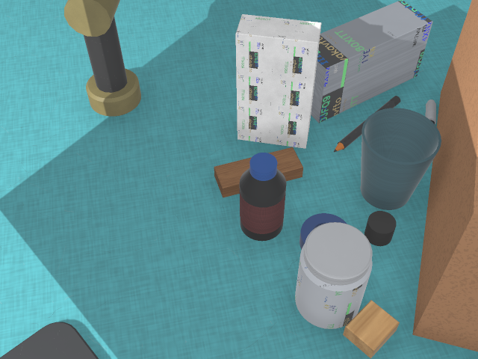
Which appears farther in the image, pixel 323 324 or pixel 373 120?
pixel 373 120

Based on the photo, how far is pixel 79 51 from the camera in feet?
3.103

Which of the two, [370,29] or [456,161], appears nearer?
[456,161]

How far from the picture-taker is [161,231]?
72.1 centimetres

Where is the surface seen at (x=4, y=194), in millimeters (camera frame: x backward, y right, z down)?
(-760, -303, 20)

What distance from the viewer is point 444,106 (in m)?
0.798

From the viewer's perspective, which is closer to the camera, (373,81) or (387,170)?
(387,170)

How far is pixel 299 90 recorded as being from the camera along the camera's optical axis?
2.386 feet

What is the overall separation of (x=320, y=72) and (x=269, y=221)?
0.223 metres

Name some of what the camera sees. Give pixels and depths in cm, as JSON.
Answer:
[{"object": "bottle", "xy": [262, 198], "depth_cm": 64.9}, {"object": "cup", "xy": [397, 144], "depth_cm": 74.0}]

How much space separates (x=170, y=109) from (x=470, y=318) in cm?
49.2

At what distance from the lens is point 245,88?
0.743m

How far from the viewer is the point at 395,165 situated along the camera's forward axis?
2.152 feet

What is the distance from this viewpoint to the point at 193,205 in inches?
29.38

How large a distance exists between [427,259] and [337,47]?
12.17 inches

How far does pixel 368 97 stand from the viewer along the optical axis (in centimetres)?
86.3

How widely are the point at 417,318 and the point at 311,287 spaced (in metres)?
0.129

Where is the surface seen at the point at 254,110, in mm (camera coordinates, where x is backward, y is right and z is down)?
(-769, 20, -90)
